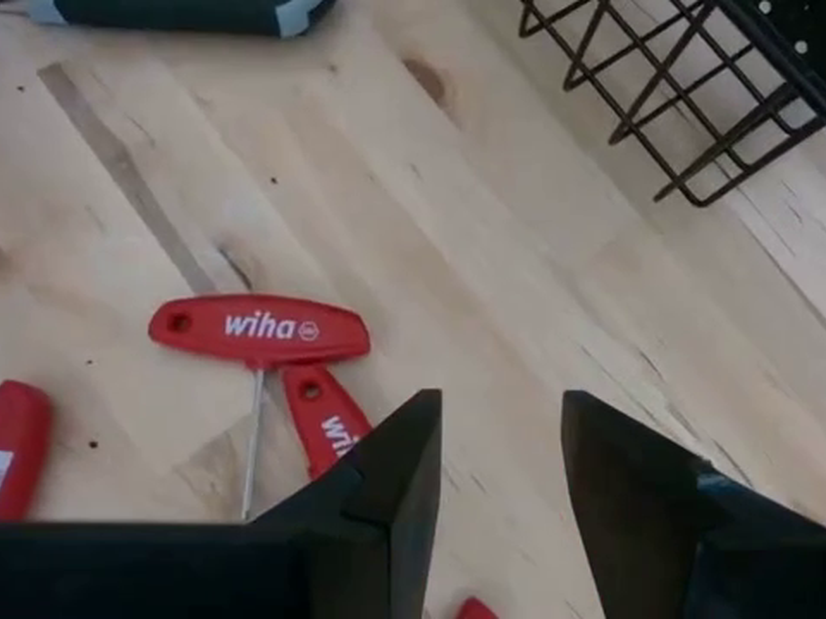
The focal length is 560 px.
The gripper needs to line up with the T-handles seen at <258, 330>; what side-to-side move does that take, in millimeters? Left: 79mm.
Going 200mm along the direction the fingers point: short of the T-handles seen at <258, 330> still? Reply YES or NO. NO.
